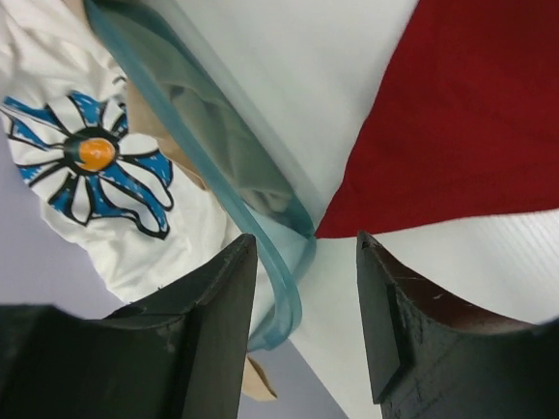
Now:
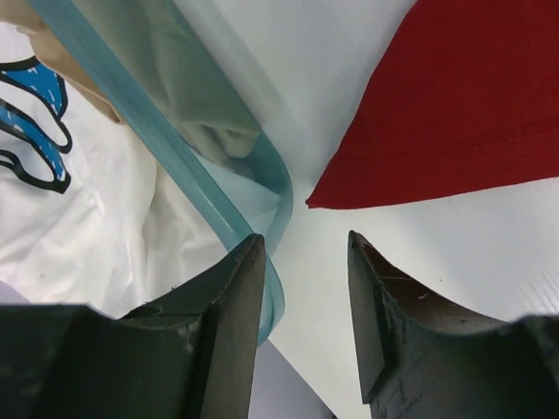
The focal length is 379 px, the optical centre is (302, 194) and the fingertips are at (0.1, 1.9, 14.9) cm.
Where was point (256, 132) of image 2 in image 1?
[289, 195]
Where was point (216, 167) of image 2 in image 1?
[263, 217]
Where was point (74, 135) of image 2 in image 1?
[175, 199]
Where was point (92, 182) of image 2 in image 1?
[184, 231]
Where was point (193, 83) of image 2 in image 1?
[249, 165]
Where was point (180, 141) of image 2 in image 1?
[240, 200]
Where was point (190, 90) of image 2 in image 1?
[247, 169]
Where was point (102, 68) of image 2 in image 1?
[198, 157]
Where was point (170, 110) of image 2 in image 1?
[234, 181]
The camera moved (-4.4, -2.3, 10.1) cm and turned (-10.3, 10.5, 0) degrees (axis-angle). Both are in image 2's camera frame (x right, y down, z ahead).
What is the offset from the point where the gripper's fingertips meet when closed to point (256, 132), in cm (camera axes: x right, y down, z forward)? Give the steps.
Same point in image 1: (289, 195)
Lens distortion: small
Without the rotation = (289, 195) rotated by (10.3, -10.5, 0) degrees = (217, 125)
Shift in x = 217 - 256 = -39 px
Pixels from centre = 217 - 302 = -85 px
Depth = (focal length × move right - pixels from centre × move ahead) / shift = (379 × (-4.4) - (-85) × 10.1) / (-39) = (-1667.6 - (-858.5)) / (-39) = -809.1 / (-39) = 20.7 cm
Right of the camera = (x - centre x) × depth / focal length = (256 - 302) × 20.7 / 379 = -2.5 cm
Down from the camera = (y - centre y) × depth / focal length = (132 - 194) × 20.7 / 379 = -3.4 cm
Offset = (right, down, depth) - fingertips = (-2.5, -3.4, 20.7) - (0.1, 1.9, 14.9) = (-2.6, -5.3, 5.8) cm
Between the fingers? no
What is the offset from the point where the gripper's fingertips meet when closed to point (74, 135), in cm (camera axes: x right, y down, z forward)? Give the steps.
Same point in image 1: (175, 199)
Lens distortion: small, but the shift is too small to rely on once the turn is undone
Estimated depth ≈ 27.0 cm
Right of the camera ≈ -16.4 cm
Down from the camera ≈ -4.3 cm
Offset = (right, down, depth) - fingertips = (-16.4, -4.3, 27.0) - (0.1, 1.9, 14.9) = (-16.5, -6.2, 12.1) cm
Between the fingers? no
